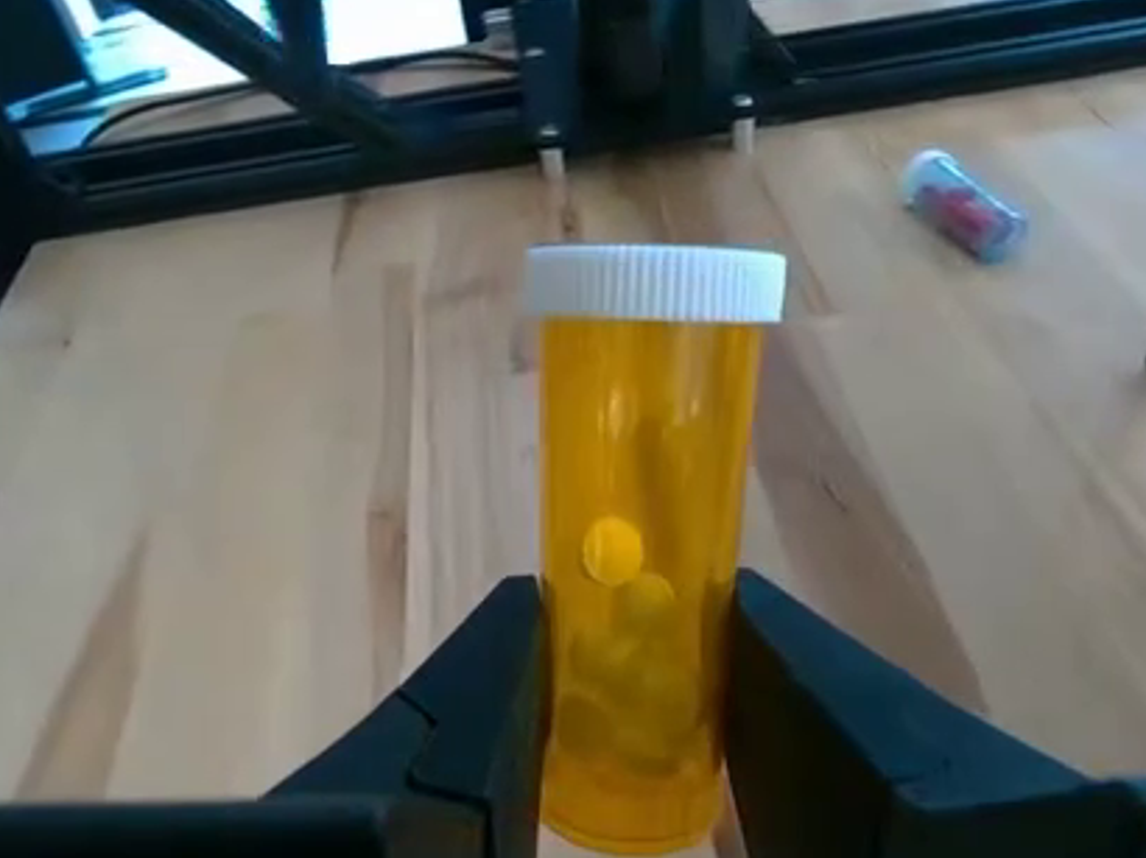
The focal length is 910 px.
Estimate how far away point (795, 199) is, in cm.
45.9
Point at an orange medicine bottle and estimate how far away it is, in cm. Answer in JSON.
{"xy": [649, 512], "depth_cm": 9.1}
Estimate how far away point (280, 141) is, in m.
0.534
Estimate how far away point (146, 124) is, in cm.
60.6
